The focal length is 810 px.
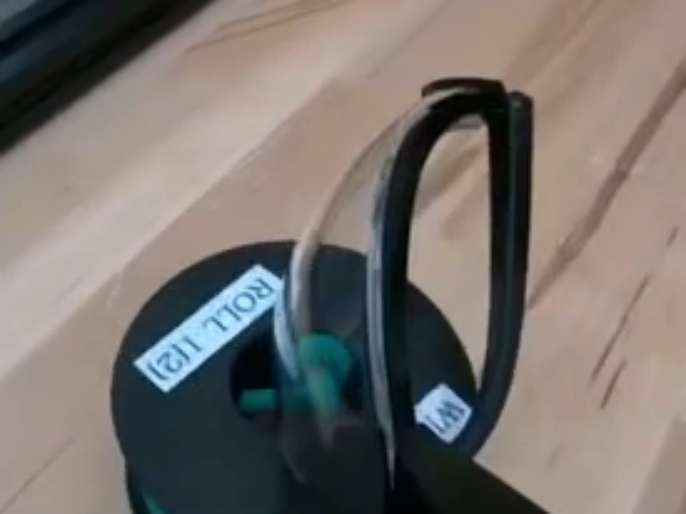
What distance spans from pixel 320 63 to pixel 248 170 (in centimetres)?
4.9

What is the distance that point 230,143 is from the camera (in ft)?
0.708

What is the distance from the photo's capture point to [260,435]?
12.7 cm

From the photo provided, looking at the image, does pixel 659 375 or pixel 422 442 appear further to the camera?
pixel 659 375

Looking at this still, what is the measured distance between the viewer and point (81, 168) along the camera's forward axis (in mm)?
203

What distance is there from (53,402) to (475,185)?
0.393 feet

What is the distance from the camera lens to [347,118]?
228 millimetres

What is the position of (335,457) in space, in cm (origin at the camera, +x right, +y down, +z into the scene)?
(-0.1, 2.3, 9.1)

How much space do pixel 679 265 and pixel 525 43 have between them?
8.9 cm

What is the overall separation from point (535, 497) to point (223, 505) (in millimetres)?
74

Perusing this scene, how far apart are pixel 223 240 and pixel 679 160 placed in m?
0.131

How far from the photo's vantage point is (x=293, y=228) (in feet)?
0.658

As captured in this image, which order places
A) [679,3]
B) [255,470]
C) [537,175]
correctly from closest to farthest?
[255,470] → [537,175] → [679,3]

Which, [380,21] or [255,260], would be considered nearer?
[255,260]

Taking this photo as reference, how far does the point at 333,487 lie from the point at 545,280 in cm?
13.1

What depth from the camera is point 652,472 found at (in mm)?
171

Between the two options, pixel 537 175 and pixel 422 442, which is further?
pixel 537 175

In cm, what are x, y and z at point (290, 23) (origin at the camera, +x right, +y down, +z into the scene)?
(-1.6, -7.0, 25.1)

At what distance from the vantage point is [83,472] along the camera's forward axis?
6.05 inches

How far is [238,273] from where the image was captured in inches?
5.77

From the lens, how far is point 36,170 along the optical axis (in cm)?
20.1

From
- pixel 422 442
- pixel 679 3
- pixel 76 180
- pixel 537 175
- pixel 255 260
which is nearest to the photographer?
pixel 422 442

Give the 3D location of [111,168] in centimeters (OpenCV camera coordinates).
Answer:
(-5.9, -2.2, 20.4)
